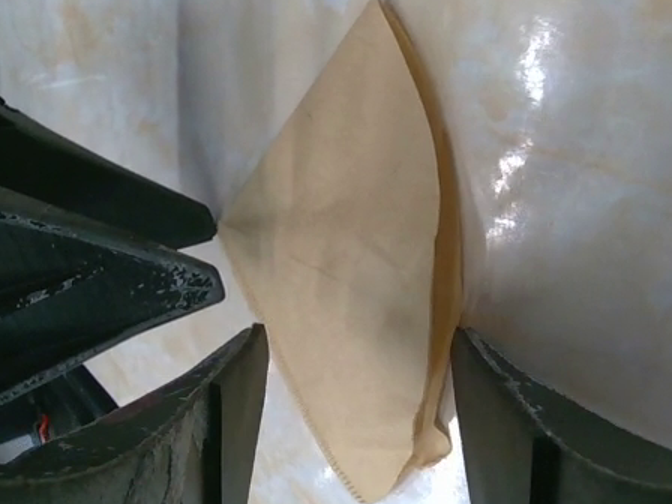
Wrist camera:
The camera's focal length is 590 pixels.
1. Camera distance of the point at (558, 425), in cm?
It's 8.4 centimetres away.
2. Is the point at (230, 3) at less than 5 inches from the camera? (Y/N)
N
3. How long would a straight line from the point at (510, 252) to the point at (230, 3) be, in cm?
It's about 12.5 centimetres.
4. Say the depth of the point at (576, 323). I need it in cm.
The depth is 12.4 centimetres.
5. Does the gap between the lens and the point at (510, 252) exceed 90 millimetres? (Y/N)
Y
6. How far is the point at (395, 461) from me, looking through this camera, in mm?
That's 175 millimetres.
